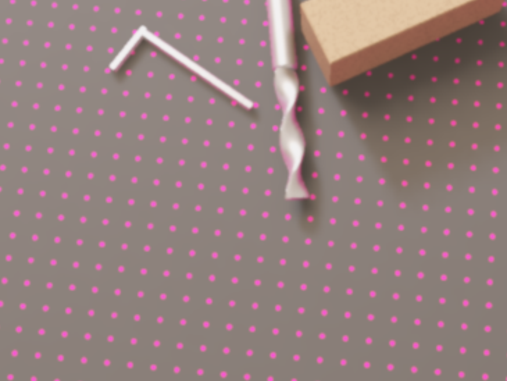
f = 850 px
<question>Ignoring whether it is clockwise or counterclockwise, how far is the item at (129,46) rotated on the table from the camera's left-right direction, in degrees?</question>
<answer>36</answer>
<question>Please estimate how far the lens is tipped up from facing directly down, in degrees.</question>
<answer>13</answer>
